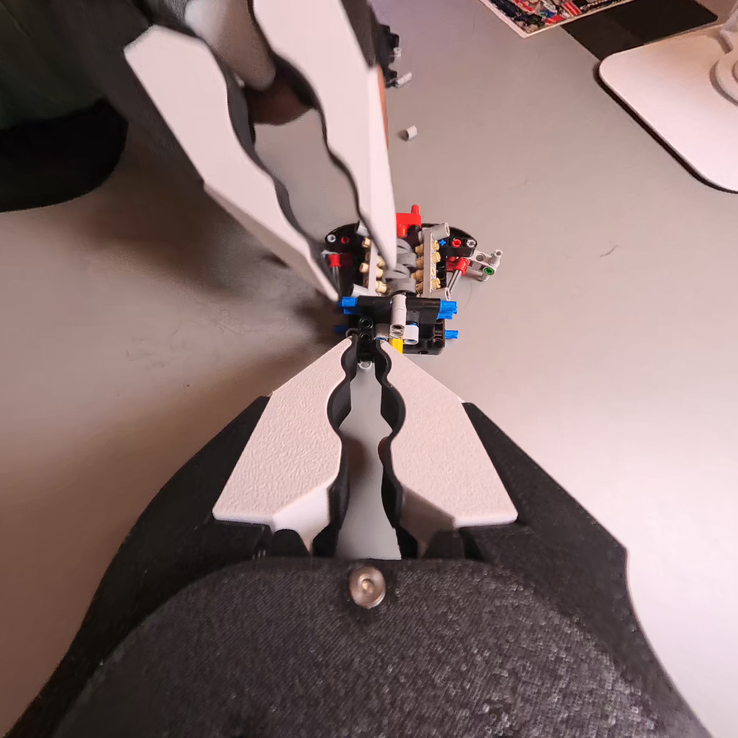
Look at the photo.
Depth check: which is nearer the camera, the instruction booklet at <551, 12> or the lego assembly at <419, 315>? Answer in a sentence.
Between the lego assembly at <419, 315> and the instruction booklet at <551, 12>, the nearer to the camera turns out to be the lego assembly.
Depth check: which is nearer the camera, the spot at pixel <497, 349> or the spot at pixel <555, 112>? Answer in a sentence.
Between the spot at pixel <555, 112> and the spot at pixel <497, 349>, the nearer to the camera turns out to be the spot at pixel <497, 349>.
Depth check: which is nearer the camera, the spot at pixel <579, 92> or the spot at pixel <210, 388>? Answer in a sentence.
Between the spot at pixel <210, 388> and the spot at pixel <579, 92>, the nearer to the camera turns out to be the spot at pixel <210, 388>.
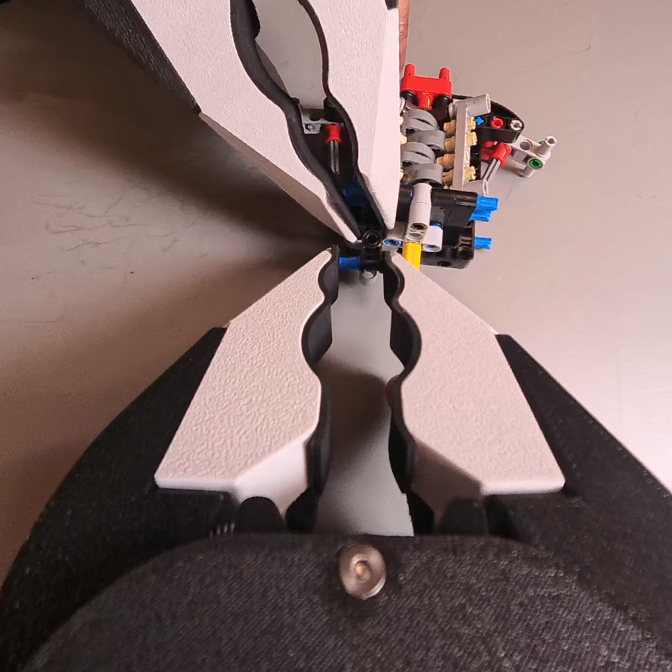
Depth check: which is nearer the camera, the blue pin at <351, 262> or the grey table at <610, 277>? Answer in a sentence.
Between the grey table at <610, 277> and the blue pin at <351, 262>, the nearer to the camera turns out to be the blue pin.
Depth check: which is nearer the camera, the spot at pixel <662, 438> or the spot at pixel <37, 225>? Answer in a sentence.
Between the spot at pixel <37, 225> and the spot at pixel <662, 438>, the nearer to the camera turns out to be the spot at pixel <662, 438>.
Depth check: which is nearer the camera, the spot at pixel <288, 365> or the assembly at <445, 164>? Answer in a sentence.
Between the assembly at <445, 164> and the spot at pixel <288, 365>, the nearer to the camera turns out to be the spot at pixel <288, 365>.
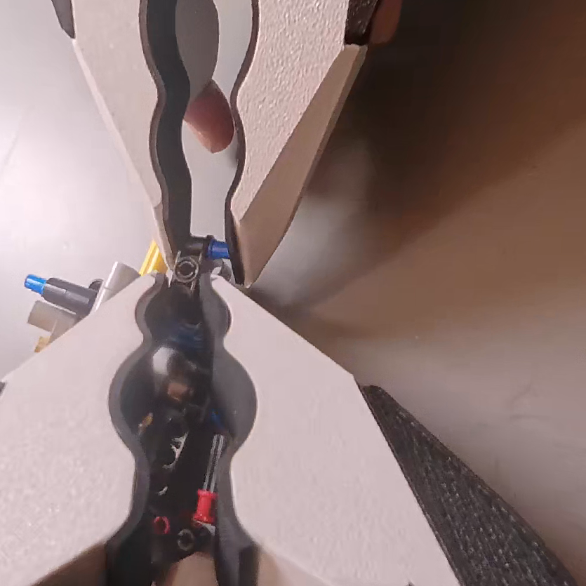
Depth check: which is nearer the camera, the spot at pixel <526, 179> or the spot at pixel <304, 140>? Answer in a sentence.
Between the spot at pixel <304, 140> and the spot at pixel <526, 179>, the nearer to the camera turns out to be the spot at pixel <304, 140>.
Depth check: which is nearer the camera, the spot at pixel <352, 180> or the spot at pixel <344, 377>? Answer in a sentence.
Between the spot at pixel <344, 377> and the spot at pixel <352, 180>, the nearer to the camera turns out to be the spot at pixel <344, 377>.
Depth check: which is nearer the camera, the spot at pixel <394, 557> or the spot at pixel <53, 313>? Answer in a sentence.
Between the spot at pixel <53, 313> and the spot at pixel <394, 557>, the nearer to the camera turns out to be the spot at pixel <394, 557>.
